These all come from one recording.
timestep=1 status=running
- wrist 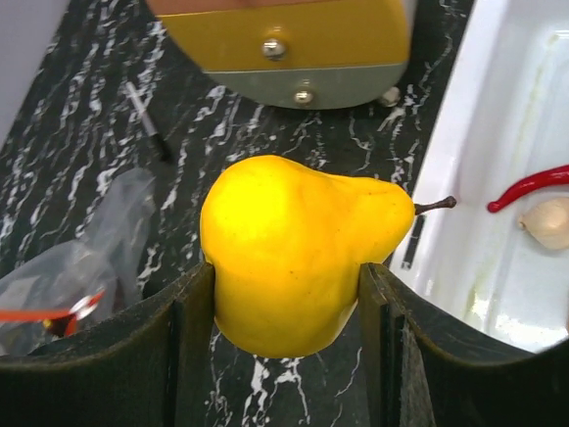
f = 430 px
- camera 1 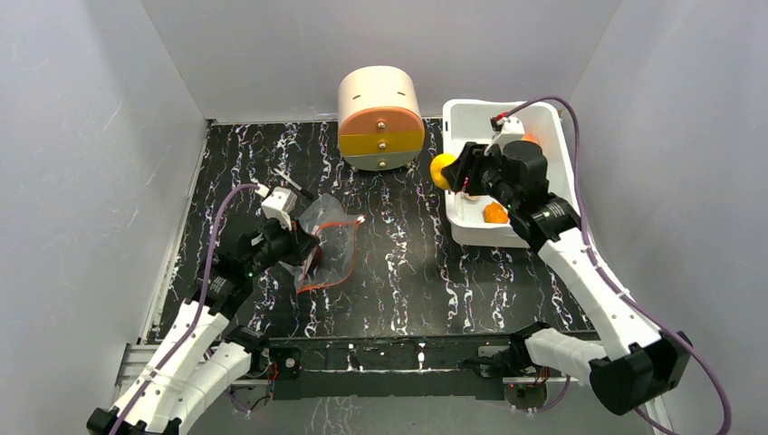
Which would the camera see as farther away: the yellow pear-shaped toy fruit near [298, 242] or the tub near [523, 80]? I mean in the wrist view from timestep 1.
the tub
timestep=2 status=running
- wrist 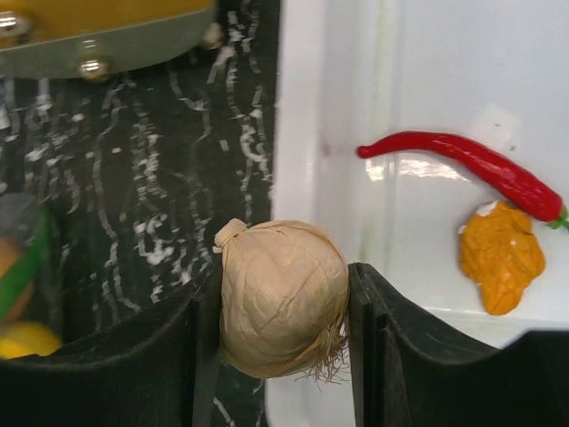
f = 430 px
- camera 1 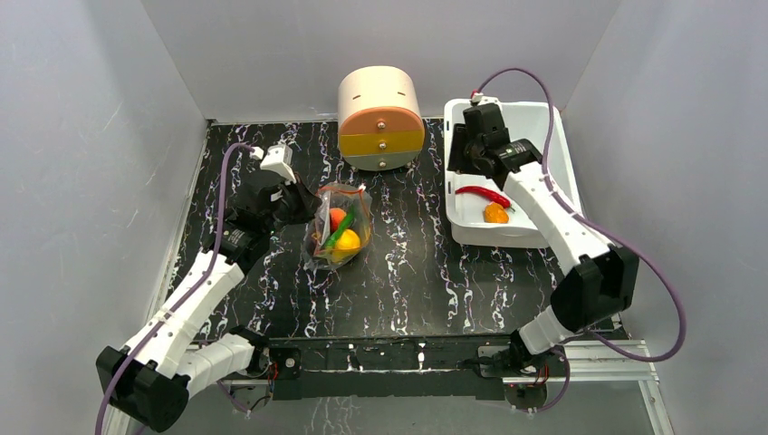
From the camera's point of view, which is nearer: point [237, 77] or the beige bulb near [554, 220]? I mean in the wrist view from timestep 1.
the beige bulb near [554, 220]
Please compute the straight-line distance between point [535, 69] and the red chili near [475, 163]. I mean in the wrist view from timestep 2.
3.7 inches
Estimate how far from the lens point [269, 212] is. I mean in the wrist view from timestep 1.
5.2 inches
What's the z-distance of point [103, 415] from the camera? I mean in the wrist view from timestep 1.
2.3 inches
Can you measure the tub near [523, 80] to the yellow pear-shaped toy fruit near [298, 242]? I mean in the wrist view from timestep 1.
15.4 inches
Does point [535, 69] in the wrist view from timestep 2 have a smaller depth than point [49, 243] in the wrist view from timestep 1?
yes
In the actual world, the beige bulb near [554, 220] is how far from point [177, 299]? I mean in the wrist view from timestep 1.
12.9 inches
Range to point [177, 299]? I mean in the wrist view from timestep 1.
4.1 inches
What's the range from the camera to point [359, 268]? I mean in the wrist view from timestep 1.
5.5 inches
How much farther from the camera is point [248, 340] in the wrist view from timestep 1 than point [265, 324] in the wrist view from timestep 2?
1.0 inches
